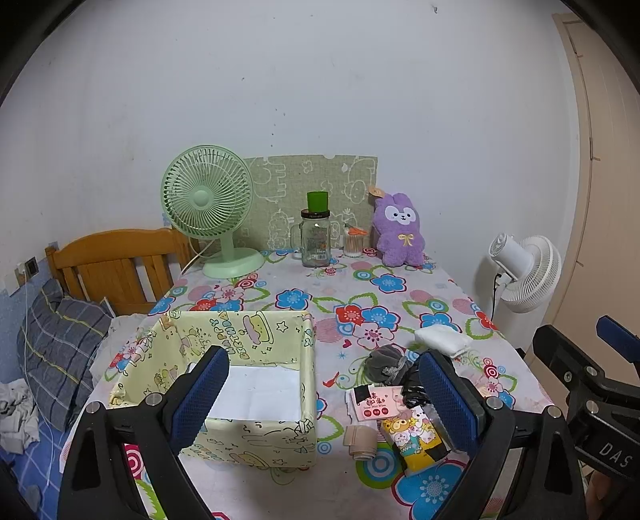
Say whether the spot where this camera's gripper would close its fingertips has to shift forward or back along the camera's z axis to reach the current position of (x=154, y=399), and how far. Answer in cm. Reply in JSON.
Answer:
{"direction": "back", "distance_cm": 6.5}

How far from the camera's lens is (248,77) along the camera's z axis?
0.506 meters

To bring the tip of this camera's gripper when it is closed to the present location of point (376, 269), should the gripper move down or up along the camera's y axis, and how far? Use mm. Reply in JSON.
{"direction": "up", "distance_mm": 62}

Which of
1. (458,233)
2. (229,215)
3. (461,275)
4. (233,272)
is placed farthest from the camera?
(461,275)

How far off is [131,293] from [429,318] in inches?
39.85

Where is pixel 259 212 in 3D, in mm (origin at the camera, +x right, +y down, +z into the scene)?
(-190, -201, 702)

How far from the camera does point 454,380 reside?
0.079m

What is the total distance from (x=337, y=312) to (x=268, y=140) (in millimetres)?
513

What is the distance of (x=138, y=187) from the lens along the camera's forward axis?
613 millimetres

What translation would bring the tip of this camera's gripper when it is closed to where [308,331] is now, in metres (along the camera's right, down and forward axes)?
(-0.014, 0.020, 0.126)

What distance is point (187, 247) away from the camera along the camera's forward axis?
688mm

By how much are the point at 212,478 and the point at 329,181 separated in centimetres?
71.3

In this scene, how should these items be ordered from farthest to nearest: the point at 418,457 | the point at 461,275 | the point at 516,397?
the point at 461,275 > the point at 516,397 > the point at 418,457

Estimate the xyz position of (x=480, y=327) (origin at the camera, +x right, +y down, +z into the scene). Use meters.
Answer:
(0.299, 0.090, 0.391)

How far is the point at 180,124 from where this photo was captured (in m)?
0.547

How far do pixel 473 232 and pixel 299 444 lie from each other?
0.875 metres

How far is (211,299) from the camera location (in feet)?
1.628

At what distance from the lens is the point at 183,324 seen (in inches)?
11.08

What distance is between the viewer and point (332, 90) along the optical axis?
0.546 m

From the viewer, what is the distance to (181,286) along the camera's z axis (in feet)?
1.796

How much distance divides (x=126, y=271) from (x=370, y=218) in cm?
90.1

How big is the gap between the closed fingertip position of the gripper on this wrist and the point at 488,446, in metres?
0.098

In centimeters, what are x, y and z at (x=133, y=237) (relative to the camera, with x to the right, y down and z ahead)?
(-65.3, -14.5, 65.8)

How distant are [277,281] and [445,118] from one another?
711mm

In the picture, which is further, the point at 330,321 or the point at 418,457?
the point at 330,321

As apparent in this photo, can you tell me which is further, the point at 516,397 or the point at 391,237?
the point at 391,237

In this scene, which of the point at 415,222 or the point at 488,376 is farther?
the point at 415,222
